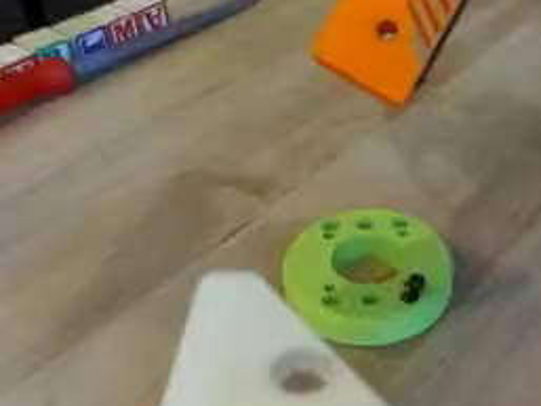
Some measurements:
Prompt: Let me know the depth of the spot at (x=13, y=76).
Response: 57.5cm.

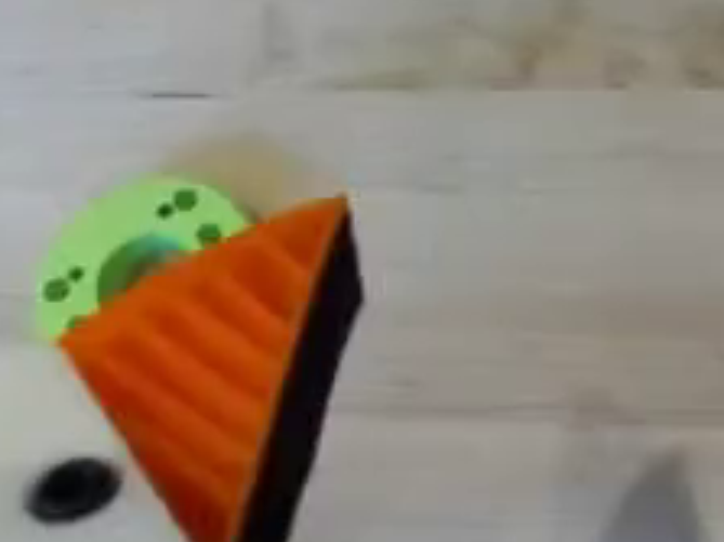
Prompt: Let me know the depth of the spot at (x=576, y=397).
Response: 42.8cm.

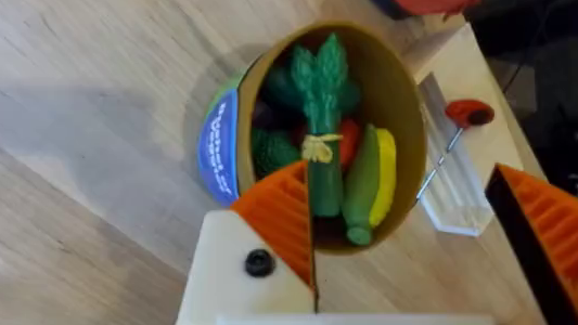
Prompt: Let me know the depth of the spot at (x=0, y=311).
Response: 22.3cm.

